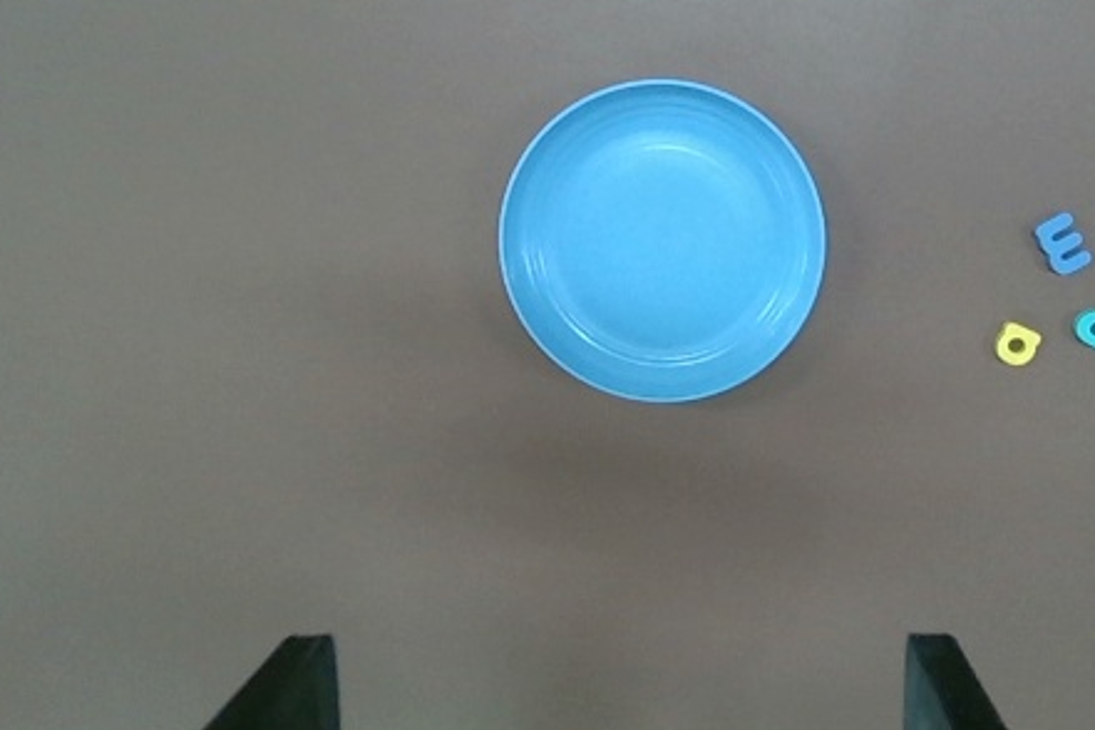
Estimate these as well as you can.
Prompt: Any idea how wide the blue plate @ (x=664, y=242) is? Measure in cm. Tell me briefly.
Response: The blue plate @ (x=664, y=242) is approximately 19.9 cm in width.

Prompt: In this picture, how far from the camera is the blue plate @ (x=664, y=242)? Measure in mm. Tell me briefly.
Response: The blue plate @ (x=664, y=242) has a depth from the camera of 600 mm.

